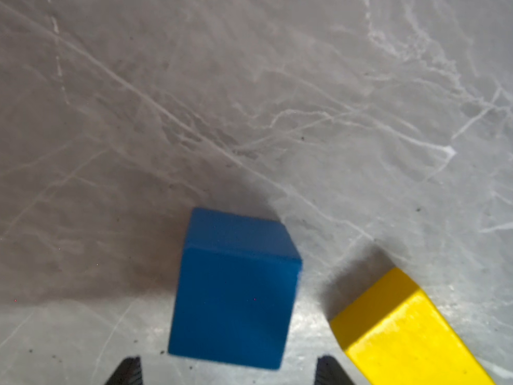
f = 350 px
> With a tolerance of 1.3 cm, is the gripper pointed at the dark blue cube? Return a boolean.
False
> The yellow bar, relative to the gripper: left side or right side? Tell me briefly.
right
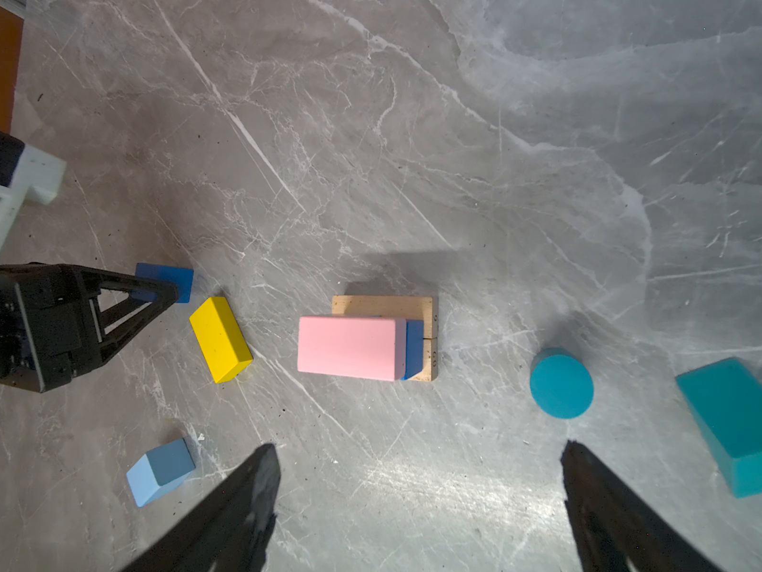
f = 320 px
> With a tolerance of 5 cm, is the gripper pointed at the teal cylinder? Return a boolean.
False
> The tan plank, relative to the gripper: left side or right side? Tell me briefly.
left
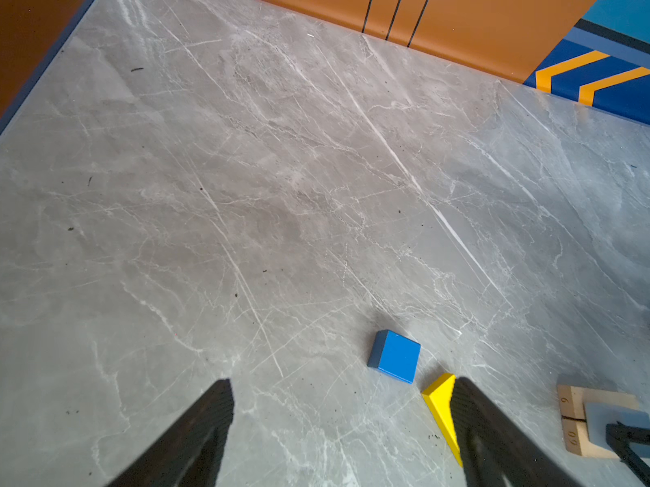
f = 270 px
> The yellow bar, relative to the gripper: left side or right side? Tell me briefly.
right
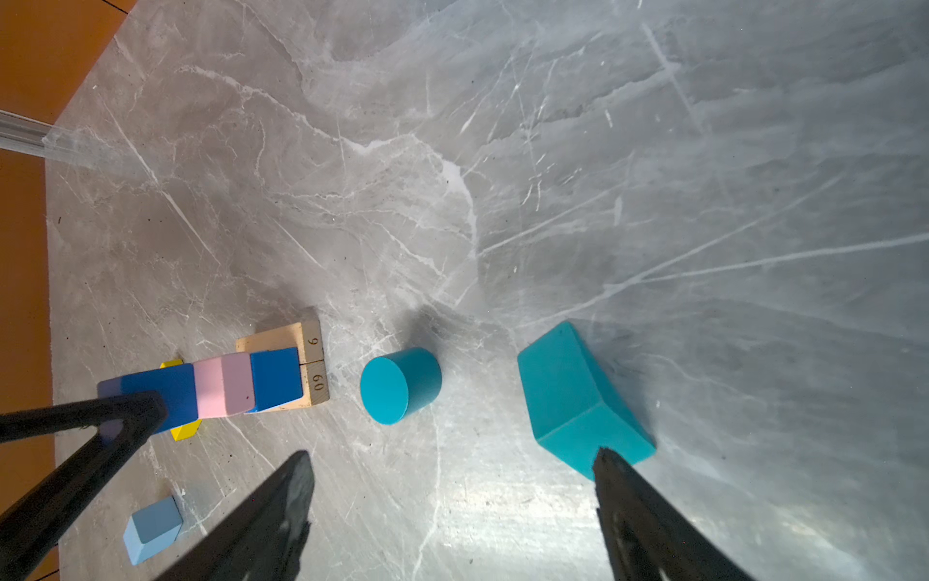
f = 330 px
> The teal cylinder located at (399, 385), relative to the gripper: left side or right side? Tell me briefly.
left
